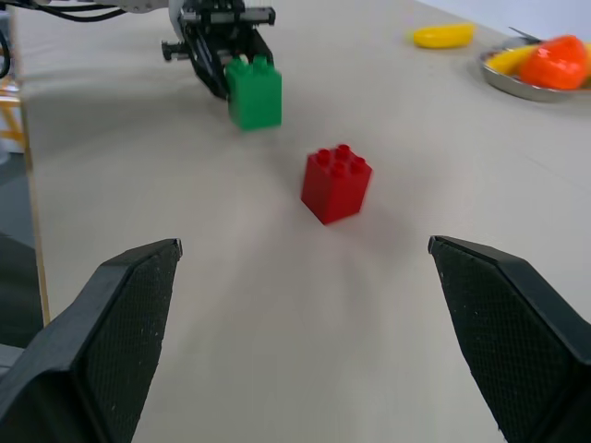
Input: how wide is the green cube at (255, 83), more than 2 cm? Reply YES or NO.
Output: YES.
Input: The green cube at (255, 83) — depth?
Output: 11 in.
